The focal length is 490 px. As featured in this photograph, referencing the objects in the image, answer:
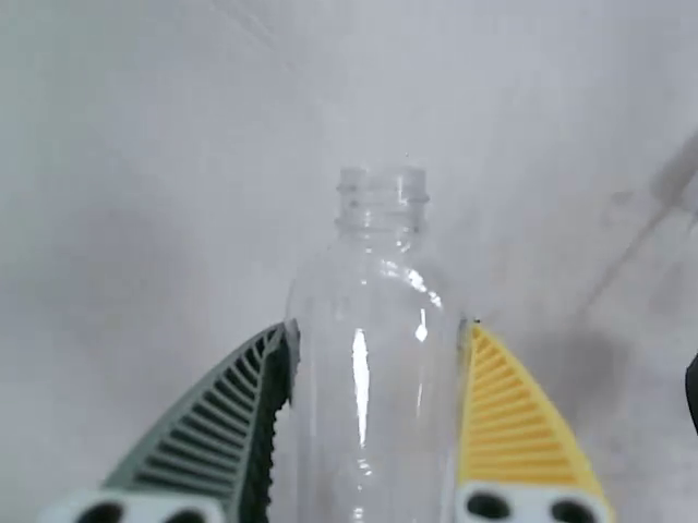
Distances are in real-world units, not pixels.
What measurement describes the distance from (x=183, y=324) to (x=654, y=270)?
0.754 feet

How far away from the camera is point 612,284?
0.782 ft

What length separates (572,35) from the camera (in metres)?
0.227

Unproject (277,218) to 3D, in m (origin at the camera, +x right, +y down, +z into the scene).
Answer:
(-0.035, -0.023, 0.237)

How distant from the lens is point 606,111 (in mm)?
231

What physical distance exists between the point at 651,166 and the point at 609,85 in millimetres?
43

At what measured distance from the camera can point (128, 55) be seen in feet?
0.757

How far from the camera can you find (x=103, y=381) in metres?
0.247

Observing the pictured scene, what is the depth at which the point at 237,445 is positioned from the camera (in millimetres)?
90

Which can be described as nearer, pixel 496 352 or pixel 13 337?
pixel 496 352

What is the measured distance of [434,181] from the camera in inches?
9.22

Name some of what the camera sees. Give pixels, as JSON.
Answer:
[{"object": "clear bottle", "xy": [376, 272]}]

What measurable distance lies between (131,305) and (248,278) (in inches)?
2.32

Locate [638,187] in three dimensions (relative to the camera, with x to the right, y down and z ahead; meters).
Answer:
(0.137, -0.037, 0.234)

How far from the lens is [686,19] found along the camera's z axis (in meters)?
0.226

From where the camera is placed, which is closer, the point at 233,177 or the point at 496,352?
the point at 496,352

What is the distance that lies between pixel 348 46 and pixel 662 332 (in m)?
0.204
